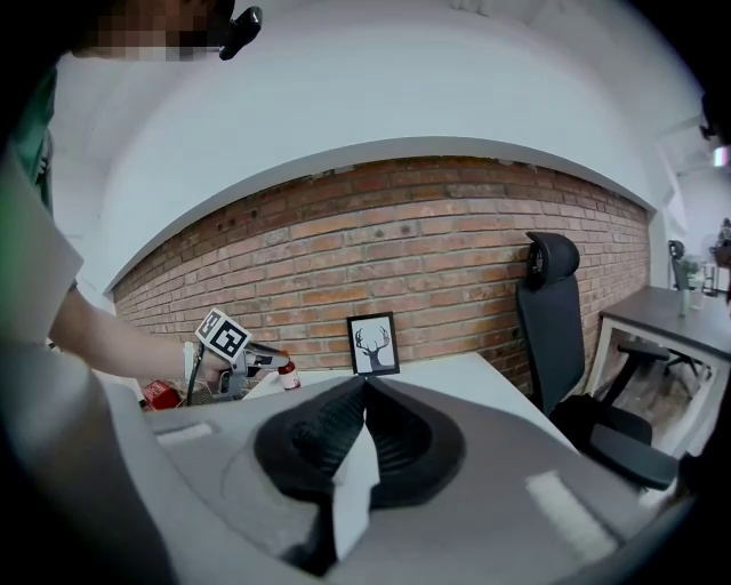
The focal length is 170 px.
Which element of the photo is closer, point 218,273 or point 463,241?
point 463,241

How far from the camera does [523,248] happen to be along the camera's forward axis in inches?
19.67

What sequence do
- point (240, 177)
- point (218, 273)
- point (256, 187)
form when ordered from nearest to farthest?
point (240, 177), point (256, 187), point (218, 273)

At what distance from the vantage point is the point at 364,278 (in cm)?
55.8

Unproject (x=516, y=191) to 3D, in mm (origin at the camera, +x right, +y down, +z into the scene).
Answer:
(567, -371, 477)

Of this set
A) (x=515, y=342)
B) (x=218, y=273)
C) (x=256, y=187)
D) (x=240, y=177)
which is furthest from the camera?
(x=218, y=273)

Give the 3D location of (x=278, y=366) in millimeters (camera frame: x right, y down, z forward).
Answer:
(-201, 174, 347)

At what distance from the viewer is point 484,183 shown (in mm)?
488

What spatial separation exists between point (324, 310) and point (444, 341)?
0.43 metres

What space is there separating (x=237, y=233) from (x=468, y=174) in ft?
2.96

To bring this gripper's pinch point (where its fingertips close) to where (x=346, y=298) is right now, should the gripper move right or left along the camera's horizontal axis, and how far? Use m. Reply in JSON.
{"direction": "left", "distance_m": 0.060}

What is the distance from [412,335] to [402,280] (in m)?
0.19

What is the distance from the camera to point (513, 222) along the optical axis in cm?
49.3

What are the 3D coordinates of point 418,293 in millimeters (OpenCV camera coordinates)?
(170, 13, 551)

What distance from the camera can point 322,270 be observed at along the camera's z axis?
56.8cm

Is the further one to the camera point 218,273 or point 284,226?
point 218,273

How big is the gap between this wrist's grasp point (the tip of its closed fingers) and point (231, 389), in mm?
332

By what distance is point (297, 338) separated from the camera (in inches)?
23.64

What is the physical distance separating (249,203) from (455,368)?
3.127 feet

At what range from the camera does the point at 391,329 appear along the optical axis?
544 millimetres

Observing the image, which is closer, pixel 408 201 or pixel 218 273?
pixel 408 201

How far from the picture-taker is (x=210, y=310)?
0.63 metres

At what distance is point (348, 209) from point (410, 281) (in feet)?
1.02

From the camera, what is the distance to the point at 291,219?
0.56 m

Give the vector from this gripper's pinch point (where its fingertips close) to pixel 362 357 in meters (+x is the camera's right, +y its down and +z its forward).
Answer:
(-0.006, 0.169, 0.436)

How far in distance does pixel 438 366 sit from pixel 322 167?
0.74 m

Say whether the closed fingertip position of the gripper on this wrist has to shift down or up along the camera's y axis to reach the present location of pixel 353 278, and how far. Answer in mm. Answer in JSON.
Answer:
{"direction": "up", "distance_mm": 89}
